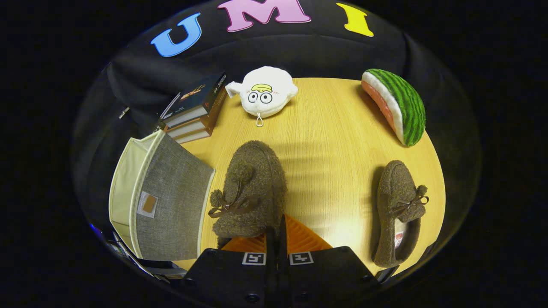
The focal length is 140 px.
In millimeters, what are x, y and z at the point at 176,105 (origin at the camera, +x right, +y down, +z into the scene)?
(-313, -191, 322)

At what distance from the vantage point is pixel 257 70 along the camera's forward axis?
331 millimetres

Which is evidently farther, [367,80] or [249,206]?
[367,80]

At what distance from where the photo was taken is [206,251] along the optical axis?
0.061 metres

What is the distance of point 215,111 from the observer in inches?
16.27

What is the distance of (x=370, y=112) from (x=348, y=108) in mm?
69

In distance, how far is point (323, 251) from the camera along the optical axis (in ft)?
0.211

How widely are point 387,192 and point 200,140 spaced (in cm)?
49.5

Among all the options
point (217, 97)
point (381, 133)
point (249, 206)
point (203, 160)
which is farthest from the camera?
point (217, 97)

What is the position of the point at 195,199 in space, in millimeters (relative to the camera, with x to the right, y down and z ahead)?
(-171, 95, 245)

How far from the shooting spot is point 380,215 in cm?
16.6

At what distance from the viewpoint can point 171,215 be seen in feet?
0.558

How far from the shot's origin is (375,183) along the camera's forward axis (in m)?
0.227

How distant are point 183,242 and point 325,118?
0.468 m

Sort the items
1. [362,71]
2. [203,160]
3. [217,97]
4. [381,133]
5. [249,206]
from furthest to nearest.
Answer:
[362,71]
[217,97]
[203,160]
[381,133]
[249,206]

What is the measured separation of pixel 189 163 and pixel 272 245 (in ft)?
0.770

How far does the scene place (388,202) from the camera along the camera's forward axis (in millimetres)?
151

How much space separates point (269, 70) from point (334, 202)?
0.414 m

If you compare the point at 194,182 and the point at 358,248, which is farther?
the point at 194,182

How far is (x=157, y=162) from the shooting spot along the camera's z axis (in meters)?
0.155

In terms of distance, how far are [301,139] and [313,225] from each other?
8.37 inches

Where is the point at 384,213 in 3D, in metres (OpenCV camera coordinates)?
(0.165, 0.095, 0.154)
